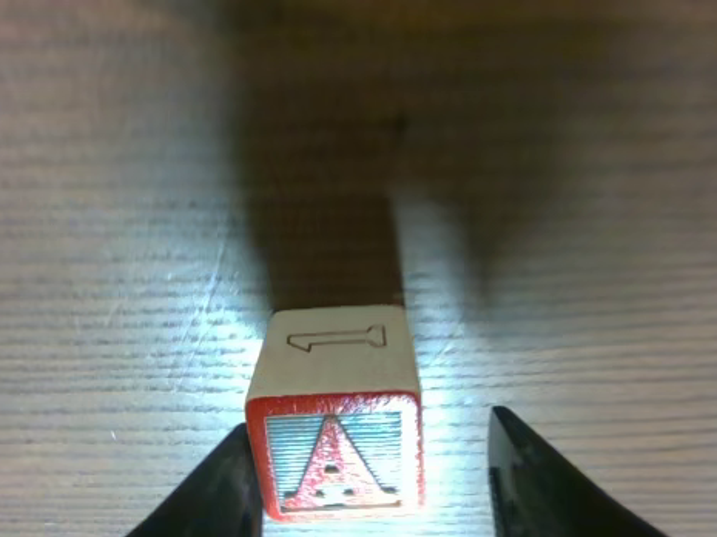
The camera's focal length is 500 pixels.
- In the real world, how wide is the block in cm?
= 2.9
- What depth does the camera see the block at in cm?
= 8.3
